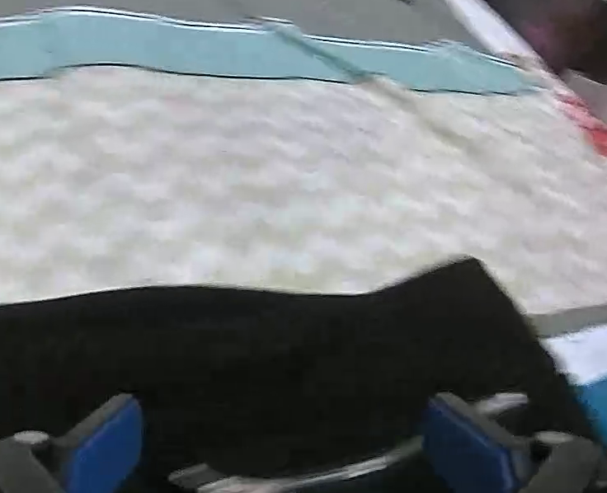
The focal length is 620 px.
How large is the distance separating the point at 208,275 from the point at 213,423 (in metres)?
0.094

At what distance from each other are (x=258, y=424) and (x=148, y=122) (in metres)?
0.227

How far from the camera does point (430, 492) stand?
264 mm

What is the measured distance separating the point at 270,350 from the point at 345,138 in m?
0.226

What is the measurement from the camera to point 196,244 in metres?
0.340

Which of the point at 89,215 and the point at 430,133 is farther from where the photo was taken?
the point at 430,133

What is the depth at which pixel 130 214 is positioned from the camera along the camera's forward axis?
33.8 cm

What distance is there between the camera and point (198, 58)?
475 millimetres

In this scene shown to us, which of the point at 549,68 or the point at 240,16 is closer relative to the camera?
the point at 240,16

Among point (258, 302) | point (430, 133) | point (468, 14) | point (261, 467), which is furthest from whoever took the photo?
point (468, 14)

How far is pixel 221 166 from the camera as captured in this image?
15.49 inches

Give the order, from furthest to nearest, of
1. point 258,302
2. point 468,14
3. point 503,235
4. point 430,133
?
point 468,14, point 430,133, point 503,235, point 258,302

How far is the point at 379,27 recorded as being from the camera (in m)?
0.638

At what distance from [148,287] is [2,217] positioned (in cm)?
9.6

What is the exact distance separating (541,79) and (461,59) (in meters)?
0.138

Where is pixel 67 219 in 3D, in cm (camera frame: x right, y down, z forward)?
(-13.1, -1.5, 32.4)

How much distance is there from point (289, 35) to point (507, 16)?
1.562 feet

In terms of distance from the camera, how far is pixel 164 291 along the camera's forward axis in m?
0.303

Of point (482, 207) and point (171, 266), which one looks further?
point (482, 207)

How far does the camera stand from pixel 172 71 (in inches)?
17.78

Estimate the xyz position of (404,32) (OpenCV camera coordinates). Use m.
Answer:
(0.113, -0.239, 0.652)

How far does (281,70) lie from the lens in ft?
1.652

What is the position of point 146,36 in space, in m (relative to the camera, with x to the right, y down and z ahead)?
(-0.128, -0.173, 0.473)
